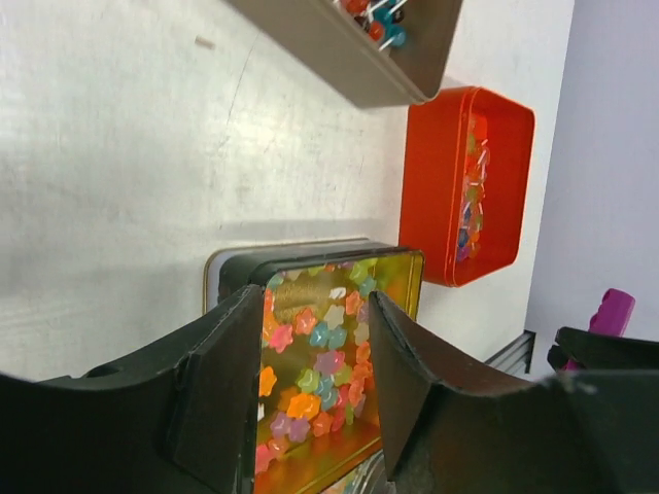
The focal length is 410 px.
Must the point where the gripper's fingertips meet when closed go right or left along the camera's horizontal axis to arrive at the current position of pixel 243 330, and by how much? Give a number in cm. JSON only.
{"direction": "left", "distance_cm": 2.0}

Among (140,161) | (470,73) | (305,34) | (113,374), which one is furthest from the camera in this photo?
(470,73)

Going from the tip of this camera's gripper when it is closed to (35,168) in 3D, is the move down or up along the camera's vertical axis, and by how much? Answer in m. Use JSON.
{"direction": "up", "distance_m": 0.053}

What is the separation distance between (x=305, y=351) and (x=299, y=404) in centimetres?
4.5

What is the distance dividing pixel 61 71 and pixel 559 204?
83.0 centimetres

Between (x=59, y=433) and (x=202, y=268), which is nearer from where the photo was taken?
(x=59, y=433)

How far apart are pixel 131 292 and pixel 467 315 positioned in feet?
1.56

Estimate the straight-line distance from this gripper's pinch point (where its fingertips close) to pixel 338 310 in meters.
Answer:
0.19

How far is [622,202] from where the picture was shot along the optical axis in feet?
2.34

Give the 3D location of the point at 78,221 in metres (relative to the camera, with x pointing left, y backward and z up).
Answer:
(0.118, -0.190, 0.014)

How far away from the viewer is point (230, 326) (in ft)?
0.34

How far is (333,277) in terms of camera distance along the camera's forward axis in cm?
32.4

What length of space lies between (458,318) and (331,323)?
284 millimetres

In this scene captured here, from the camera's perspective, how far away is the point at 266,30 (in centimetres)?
24.4

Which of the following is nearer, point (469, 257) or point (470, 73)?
point (470, 73)

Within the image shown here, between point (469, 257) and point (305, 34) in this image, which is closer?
point (305, 34)

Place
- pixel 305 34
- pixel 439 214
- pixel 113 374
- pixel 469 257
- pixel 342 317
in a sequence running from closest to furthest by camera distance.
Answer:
pixel 113 374, pixel 305 34, pixel 342 317, pixel 439 214, pixel 469 257

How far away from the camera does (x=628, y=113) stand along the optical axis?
69.5 centimetres

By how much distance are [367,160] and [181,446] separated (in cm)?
30.2

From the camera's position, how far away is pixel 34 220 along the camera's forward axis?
17.7 centimetres

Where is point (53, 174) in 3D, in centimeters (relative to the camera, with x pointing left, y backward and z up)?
(12.3, -17.9, 3.5)

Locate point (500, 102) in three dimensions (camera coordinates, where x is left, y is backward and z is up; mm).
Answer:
(-178, -413, 153)

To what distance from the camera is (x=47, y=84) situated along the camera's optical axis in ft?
0.56

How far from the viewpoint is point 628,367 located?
28.1cm

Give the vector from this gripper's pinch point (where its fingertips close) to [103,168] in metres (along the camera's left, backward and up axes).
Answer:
(0.103, -0.045, 0.057)

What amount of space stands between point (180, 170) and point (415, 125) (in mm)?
234

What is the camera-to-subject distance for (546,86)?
0.66 metres
